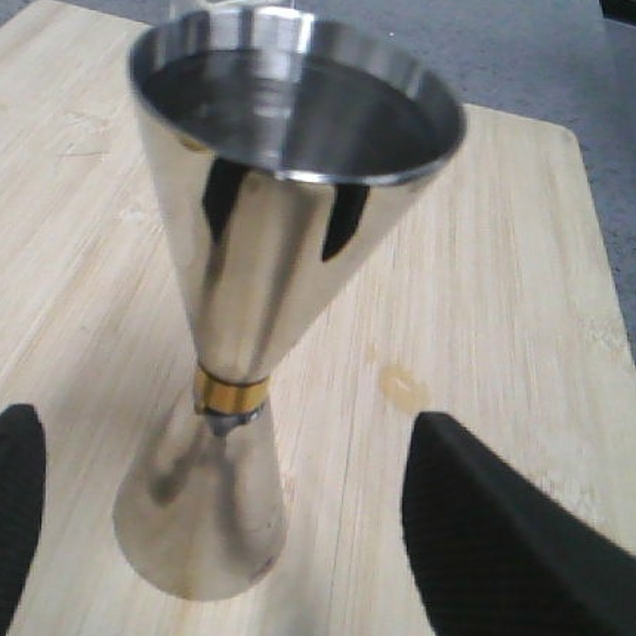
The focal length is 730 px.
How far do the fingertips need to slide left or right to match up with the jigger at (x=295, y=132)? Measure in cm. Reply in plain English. The side-to-side move that centers the gripper on the jigger at (x=295, y=132) is 1.0 cm to the right.
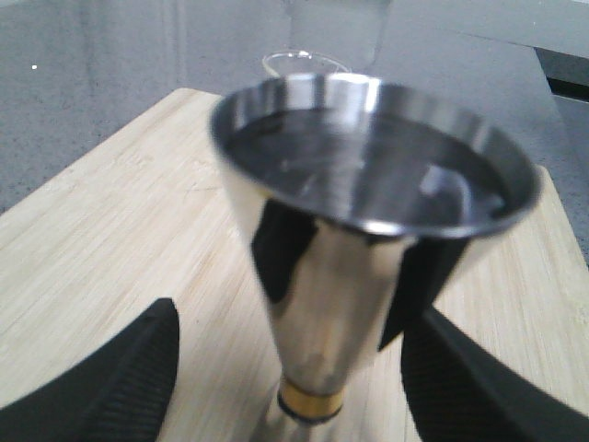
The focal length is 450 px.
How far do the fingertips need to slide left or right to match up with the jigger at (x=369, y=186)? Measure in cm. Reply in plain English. The side-to-side move that centers the gripper on the jigger at (x=369, y=186) is 1.3 cm to the right.
